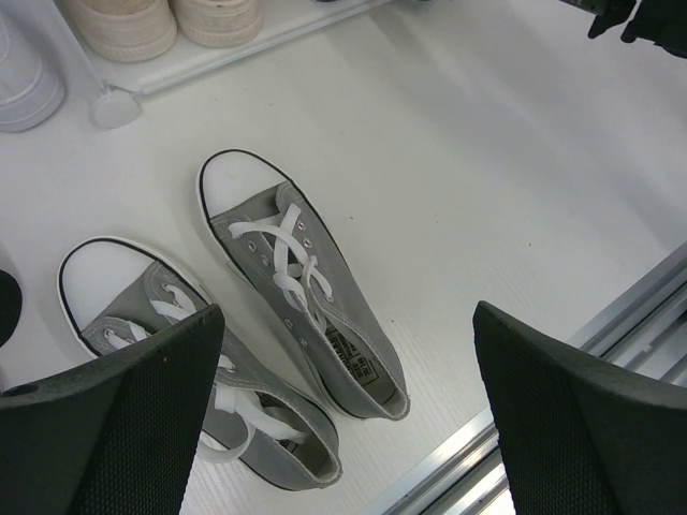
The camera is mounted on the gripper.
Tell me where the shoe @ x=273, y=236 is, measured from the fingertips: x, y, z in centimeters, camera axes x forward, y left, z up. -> (16.0, 5.5, 3.5)
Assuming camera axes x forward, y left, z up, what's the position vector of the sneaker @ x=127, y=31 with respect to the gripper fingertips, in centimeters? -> (19.8, 18.4, 20.9)
